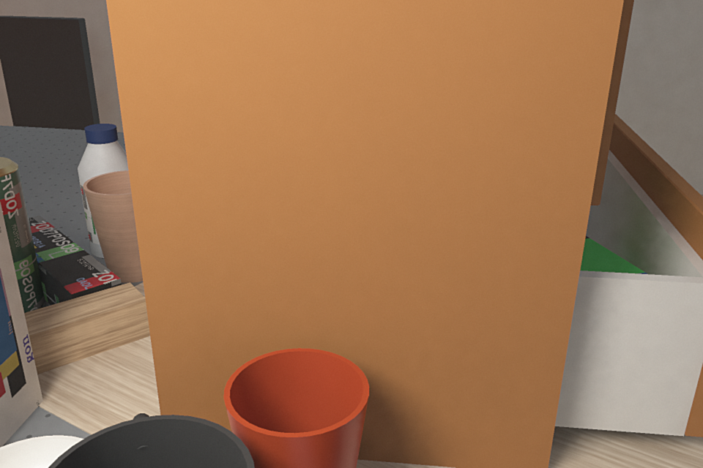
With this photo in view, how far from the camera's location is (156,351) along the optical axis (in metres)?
0.411

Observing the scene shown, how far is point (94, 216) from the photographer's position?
62.0 centimetres

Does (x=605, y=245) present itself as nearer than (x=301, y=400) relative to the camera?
No

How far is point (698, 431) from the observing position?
1.381 ft

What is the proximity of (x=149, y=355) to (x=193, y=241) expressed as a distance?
193mm

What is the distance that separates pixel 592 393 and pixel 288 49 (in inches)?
10.94

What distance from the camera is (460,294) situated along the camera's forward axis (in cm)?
37.3

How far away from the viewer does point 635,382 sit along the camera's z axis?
0.414m

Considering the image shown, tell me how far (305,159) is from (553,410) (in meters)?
0.207

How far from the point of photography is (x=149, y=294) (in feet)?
1.296

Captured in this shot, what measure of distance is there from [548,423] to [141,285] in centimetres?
40.1

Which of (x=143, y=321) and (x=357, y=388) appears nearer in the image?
(x=357, y=388)

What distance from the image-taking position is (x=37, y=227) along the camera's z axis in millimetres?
667

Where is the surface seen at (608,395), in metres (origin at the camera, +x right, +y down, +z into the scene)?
(0.160, 0.101, 0.420)

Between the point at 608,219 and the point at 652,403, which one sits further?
the point at 608,219

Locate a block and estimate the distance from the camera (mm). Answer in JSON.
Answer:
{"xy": [86, 326], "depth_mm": 520}

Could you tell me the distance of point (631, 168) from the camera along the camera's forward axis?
22.00 inches

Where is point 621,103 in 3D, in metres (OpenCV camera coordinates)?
(1.328, -0.643, 3.319)
